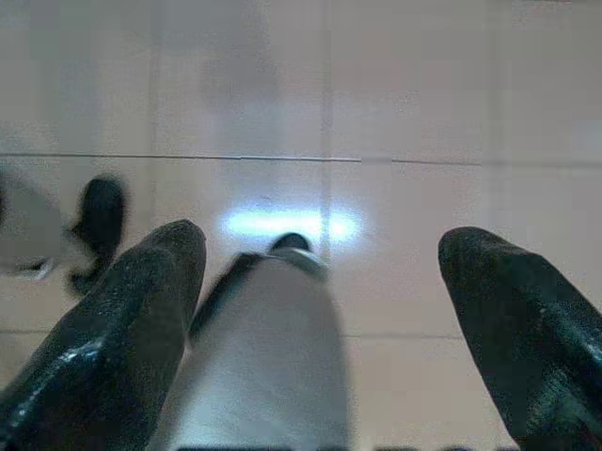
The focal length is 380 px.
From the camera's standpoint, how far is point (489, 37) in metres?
0.645

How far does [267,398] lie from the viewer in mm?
119

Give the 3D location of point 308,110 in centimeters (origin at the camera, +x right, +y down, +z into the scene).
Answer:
(1.1, -18.5, 63.3)

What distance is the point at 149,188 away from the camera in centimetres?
62.9

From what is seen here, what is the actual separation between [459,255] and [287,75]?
23.66 inches

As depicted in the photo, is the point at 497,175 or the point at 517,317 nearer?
the point at 517,317

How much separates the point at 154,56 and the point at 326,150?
329mm

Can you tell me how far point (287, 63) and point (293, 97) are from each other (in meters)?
0.059

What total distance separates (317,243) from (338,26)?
0.369 m

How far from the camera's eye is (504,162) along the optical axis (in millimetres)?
640

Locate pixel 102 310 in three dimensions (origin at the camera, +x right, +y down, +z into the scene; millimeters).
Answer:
(-33, 15, 62)

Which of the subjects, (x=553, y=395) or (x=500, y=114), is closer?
(x=553, y=395)

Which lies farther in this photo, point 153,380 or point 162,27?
point 162,27

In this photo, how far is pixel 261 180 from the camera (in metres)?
0.636

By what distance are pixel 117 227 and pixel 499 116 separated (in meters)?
0.669

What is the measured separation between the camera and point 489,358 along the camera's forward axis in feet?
0.259

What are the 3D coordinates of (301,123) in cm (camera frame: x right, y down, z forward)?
(0.0, -16.2, 63.2)

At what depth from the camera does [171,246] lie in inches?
3.28

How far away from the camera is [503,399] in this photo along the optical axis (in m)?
0.074

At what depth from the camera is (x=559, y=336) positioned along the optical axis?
0.060 metres

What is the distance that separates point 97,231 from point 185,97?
0.265 metres
